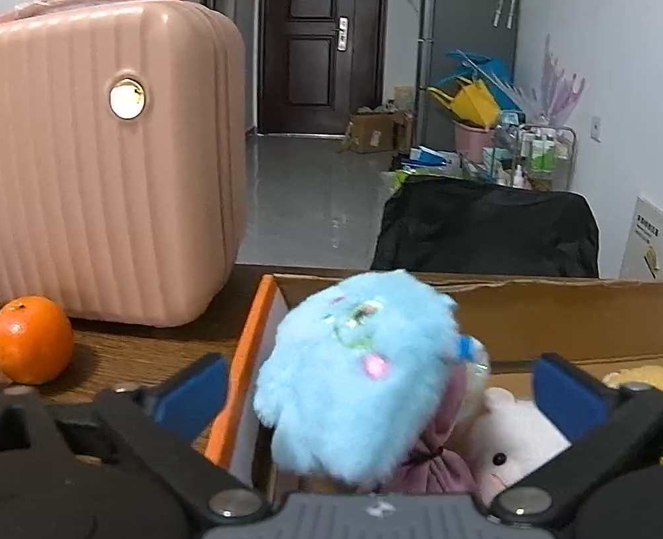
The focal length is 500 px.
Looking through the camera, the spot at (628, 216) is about 1.32 meters away.
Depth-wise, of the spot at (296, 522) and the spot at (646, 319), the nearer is the spot at (296, 522).
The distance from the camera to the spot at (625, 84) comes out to 1.31 meters.
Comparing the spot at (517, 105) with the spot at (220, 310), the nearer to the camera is the spot at (220, 310).
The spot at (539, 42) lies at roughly 2.12 meters from the camera.
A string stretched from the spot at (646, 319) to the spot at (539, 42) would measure 2.29 meters.
